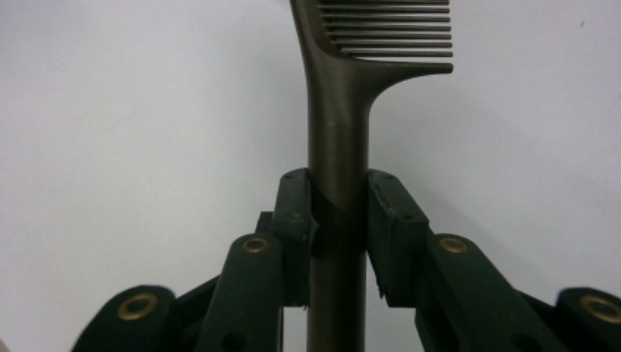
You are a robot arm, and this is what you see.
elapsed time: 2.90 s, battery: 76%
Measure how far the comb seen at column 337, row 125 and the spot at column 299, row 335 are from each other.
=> ~12.4 centimeters
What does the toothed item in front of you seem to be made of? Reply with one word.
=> Plastic
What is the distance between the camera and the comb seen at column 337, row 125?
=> ~7.6 centimeters
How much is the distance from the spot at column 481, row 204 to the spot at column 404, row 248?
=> ~11.7 centimeters
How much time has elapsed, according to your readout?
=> The elapsed time is 2.90 s.
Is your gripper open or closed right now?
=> Closed around a handle
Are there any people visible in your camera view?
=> No, there are no people in view.
